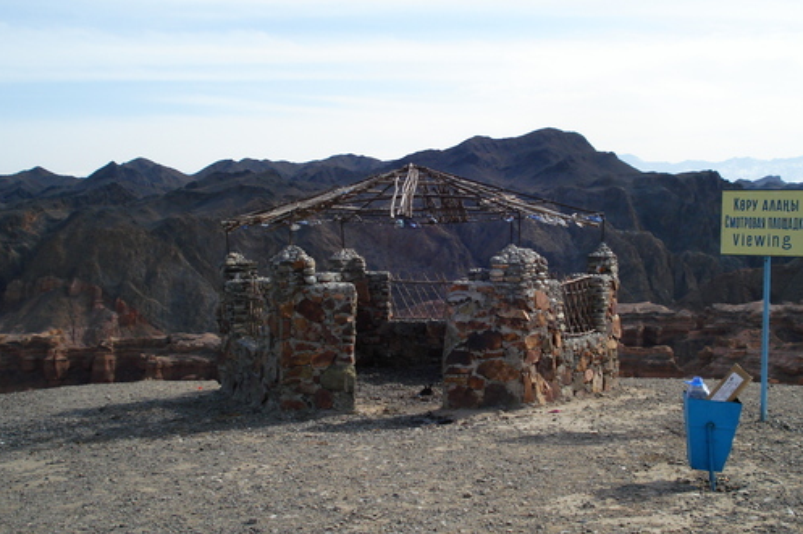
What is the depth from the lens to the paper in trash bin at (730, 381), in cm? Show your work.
Edges: (741, 367), (713, 400)
True span across the line of sight ≈ 32.3 cm
Span in the image = √((741 - 713)² + (400 - 367)²) = 43 px
Focal length ≈ 910 px
Depth = focal length · true span / span in the image = 910 · 32.3 / 43 = 683.6 cm
